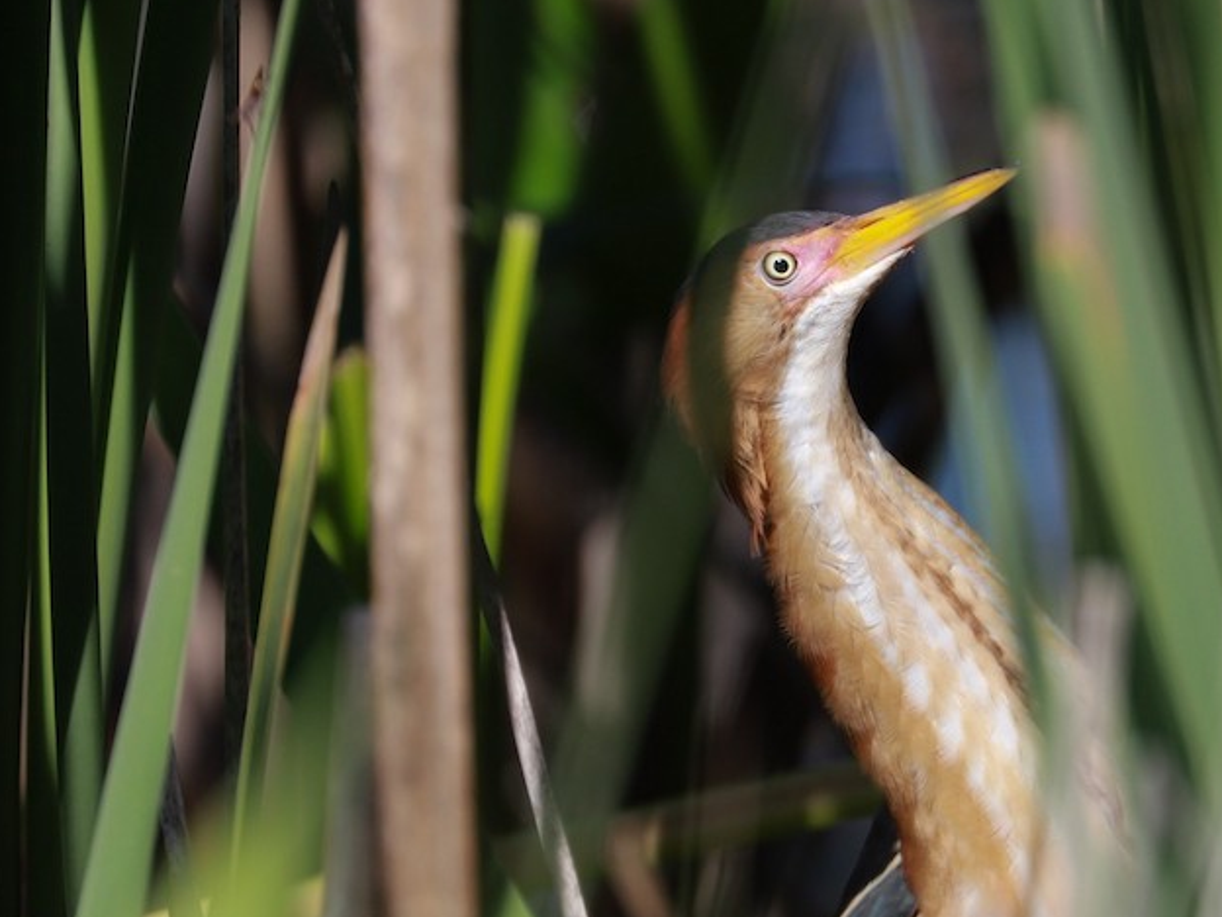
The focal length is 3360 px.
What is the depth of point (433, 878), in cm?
71.2
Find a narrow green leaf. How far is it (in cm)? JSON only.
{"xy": [288, 533], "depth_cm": 87.6}
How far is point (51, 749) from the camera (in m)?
0.872
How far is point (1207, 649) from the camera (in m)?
0.688
